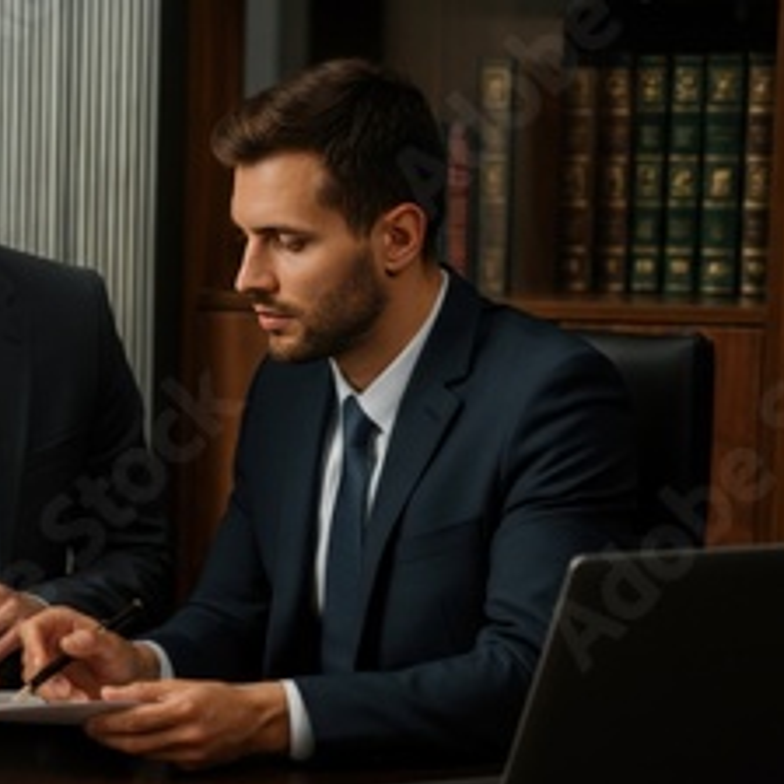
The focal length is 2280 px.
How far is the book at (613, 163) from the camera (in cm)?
349.6
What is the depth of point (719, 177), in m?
3.43
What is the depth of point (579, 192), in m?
3.51
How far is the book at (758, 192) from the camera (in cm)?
340.4
